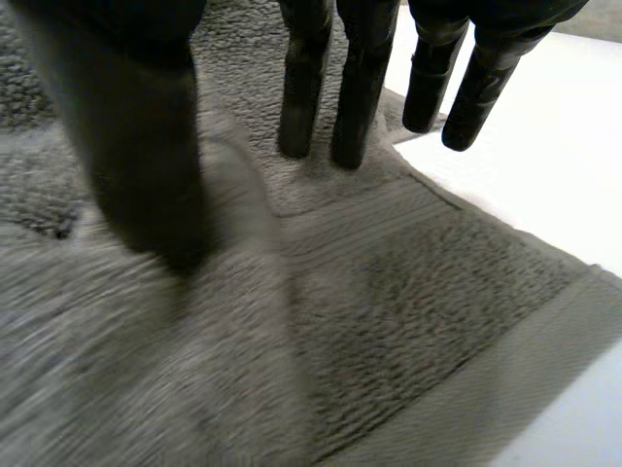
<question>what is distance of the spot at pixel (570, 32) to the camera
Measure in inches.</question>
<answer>About 21.8 in</answer>
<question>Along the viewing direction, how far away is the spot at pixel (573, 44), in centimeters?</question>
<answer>About 50.2 cm</answer>
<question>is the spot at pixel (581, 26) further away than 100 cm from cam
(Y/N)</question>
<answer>N</answer>
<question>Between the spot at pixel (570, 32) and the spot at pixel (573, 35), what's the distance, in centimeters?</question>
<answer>About 2.9 cm</answer>
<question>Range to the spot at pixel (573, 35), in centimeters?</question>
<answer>About 53.2 cm</answer>
